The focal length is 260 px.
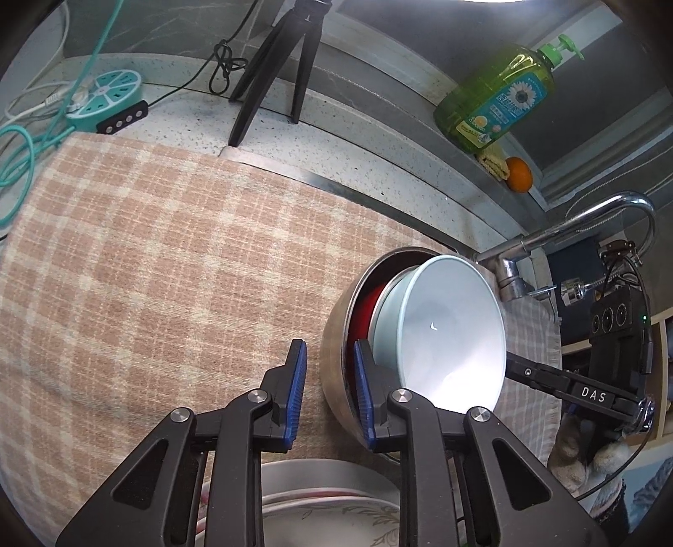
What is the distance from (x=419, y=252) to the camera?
0.544 feet

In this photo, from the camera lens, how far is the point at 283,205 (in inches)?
8.54

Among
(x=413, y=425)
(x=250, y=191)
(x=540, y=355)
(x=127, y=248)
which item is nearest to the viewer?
(x=413, y=425)

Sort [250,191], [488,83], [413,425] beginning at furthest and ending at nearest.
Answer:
[488,83] → [250,191] → [413,425]

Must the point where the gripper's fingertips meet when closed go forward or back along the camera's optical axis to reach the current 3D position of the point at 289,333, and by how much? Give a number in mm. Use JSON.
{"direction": "forward", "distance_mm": 52}

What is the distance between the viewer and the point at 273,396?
0.08 meters

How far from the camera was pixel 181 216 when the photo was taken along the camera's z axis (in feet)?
0.56

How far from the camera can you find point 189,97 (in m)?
0.24

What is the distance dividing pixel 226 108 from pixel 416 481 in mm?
384

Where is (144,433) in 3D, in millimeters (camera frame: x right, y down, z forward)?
(-123, 101, 114)

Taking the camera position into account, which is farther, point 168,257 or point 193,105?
point 193,105

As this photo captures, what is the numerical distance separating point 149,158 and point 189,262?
0.363 ft

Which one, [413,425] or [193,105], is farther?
[193,105]

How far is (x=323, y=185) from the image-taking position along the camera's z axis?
0.936 ft

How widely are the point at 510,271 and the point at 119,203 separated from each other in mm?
470

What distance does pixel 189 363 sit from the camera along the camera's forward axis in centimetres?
14.3

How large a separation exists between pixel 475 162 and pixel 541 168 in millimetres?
379

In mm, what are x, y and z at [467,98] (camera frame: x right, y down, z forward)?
(194, -261, 267)

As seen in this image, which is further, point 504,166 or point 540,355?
point 540,355

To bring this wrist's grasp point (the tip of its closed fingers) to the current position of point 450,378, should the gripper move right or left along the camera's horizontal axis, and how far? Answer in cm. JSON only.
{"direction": "right", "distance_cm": 8.1}

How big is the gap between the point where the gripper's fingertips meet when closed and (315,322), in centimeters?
6.5

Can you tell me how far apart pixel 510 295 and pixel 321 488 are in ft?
1.15

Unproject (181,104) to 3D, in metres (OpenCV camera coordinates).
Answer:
(-0.194, -0.225, 0.235)

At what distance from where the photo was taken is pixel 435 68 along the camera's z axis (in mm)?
305

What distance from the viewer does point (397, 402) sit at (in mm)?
75

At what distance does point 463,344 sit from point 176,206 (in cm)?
23.9

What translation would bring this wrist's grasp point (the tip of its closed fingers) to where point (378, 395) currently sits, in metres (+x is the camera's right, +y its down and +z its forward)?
(0.016, 0.005, -0.050)
